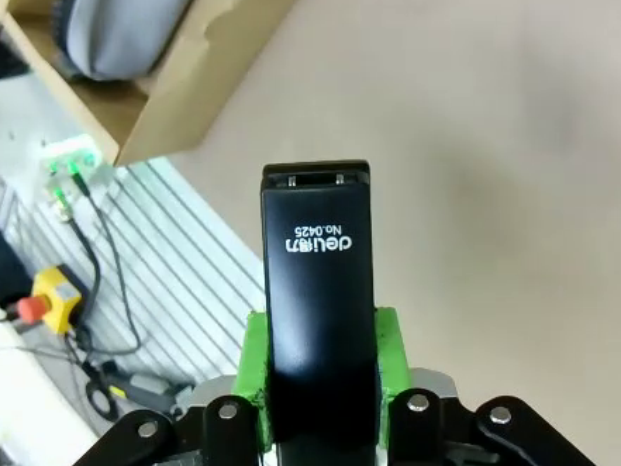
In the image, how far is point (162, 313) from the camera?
1.524 feet

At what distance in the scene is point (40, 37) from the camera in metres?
0.334

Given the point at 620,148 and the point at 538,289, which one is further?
the point at 538,289

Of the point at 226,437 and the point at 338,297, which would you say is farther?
the point at 338,297

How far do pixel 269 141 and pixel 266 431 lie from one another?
268 mm

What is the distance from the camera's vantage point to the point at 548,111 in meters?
0.272

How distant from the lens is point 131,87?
1.147ft

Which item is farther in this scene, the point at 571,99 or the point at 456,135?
the point at 456,135

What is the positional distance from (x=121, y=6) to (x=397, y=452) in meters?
0.304

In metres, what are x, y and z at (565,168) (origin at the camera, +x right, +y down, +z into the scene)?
(0.150, -0.037, 0.275)

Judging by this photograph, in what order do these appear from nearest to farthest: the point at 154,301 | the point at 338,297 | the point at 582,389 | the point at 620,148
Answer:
the point at 338,297 < the point at 620,148 < the point at 582,389 < the point at 154,301

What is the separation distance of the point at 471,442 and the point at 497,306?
22.9cm

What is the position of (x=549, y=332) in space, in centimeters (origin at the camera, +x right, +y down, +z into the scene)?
(15.2, 6.4, 29.8)

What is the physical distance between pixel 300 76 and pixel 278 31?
0.037 m

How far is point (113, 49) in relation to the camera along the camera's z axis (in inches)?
11.72

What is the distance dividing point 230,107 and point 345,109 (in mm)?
90

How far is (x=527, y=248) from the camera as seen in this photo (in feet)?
0.966

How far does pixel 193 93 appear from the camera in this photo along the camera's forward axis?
32.5 cm

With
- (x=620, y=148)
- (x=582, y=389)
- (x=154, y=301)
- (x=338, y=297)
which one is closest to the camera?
(x=338, y=297)

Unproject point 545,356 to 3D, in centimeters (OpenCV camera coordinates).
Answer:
(15.2, 8.1, 30.1)

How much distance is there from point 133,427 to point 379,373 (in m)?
0.059

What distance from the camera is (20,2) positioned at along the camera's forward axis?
335mm

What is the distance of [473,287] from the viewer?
0.315 meters
